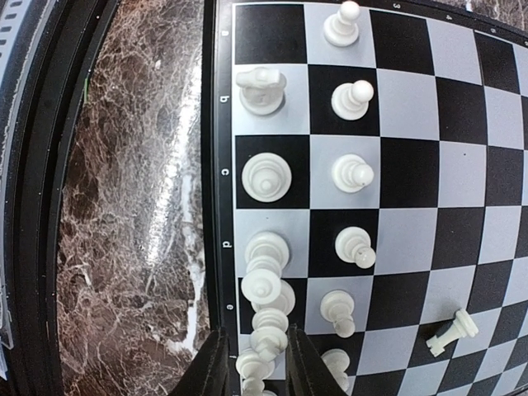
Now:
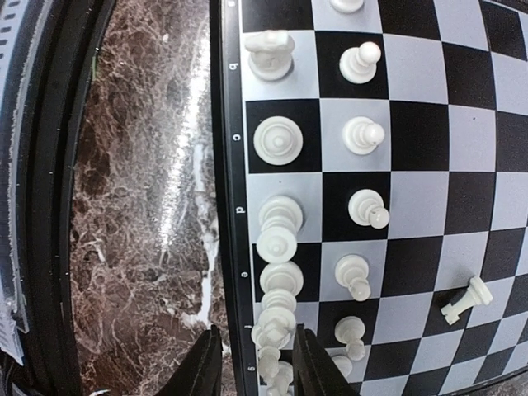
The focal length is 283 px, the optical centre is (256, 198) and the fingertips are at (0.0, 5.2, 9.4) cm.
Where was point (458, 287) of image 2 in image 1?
[444, 319]
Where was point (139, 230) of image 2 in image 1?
[125, 257]
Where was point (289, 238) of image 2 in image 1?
[274, 280]
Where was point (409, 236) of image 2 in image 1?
[396, 272]
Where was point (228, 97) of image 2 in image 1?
[218, 131]
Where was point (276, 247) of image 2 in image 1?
[261, 290]
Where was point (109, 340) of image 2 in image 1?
[94, 362]
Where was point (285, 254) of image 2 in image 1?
[270, 295]
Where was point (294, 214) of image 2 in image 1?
[281, 252]
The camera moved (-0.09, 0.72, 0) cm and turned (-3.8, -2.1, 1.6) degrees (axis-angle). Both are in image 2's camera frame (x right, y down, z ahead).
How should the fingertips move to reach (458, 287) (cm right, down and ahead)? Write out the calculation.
In image 1: (444, 319)
Lens distortion: too large to triangulate
Estimated depth ≈ 12.2 cm
Right of the camera ≈ 11.1 cm
Down from the camera ≈ 4.8 cm
Offset = (right, down, depth) − fingertips = (11.1, 4.8, 12.2) − (0.0, 5.2, 9.4) = (11.1, -0.4, 2.8) cm
Between the fingers? no
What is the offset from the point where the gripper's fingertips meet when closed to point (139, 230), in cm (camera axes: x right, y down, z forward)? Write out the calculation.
In image 1: (125, 257)
Lens distortion: too large to triangulate
Estimated depth ≈ 15.1 cm
Right of the camera ≈ -6.7 cm
Down from the camera ≈ 1.8 cm
Offset = (right, down, depth) − fingertips = (-6.7, 1.8, 15.1) − (0.0, 5.2, 9.4) = (-6.7, -3.4, 5.7) cm
Between the fingers? no
